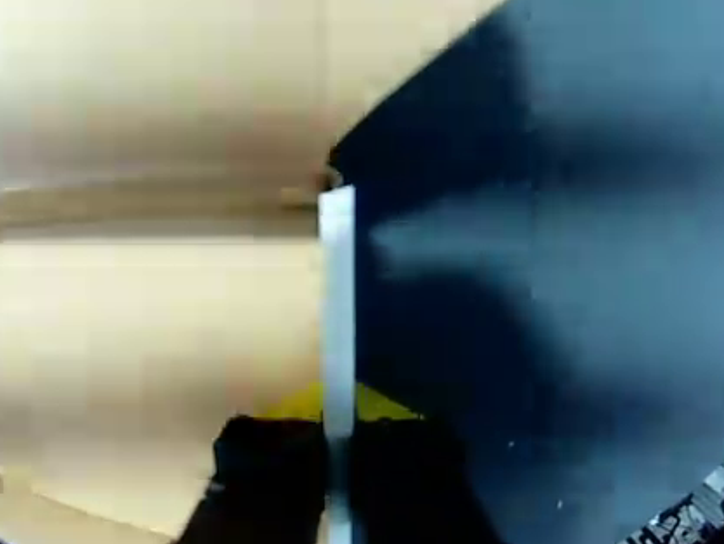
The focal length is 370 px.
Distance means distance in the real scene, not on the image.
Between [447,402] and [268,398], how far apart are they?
0.192 feet

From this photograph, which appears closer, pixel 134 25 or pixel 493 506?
pixel 134 25

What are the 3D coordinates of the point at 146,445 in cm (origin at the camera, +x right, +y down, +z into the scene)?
(-7.7, 6.6, 10.6)

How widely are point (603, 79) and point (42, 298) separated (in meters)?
0.228

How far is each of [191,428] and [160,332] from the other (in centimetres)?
3.5

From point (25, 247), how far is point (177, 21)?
9.8cm

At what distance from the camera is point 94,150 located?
8.9 cm

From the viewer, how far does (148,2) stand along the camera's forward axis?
83 millimetres

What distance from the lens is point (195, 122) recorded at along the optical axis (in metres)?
0.093

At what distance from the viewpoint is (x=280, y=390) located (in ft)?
0.349

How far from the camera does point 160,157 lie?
93mm

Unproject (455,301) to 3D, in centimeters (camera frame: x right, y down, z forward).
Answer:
(2.9, 0.9, 11.0)

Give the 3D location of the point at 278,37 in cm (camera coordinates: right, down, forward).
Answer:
(-2.4, -7.1, 9.2)

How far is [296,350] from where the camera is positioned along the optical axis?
0.344 feet

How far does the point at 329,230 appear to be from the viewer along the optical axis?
0.080 meters

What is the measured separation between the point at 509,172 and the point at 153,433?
0.149 m

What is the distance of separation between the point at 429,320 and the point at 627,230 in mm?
89

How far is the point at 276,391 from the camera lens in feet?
0.349

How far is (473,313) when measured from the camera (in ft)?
0.366

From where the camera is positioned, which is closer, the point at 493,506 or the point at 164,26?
the point at 164,26

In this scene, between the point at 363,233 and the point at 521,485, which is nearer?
the point at 363,233
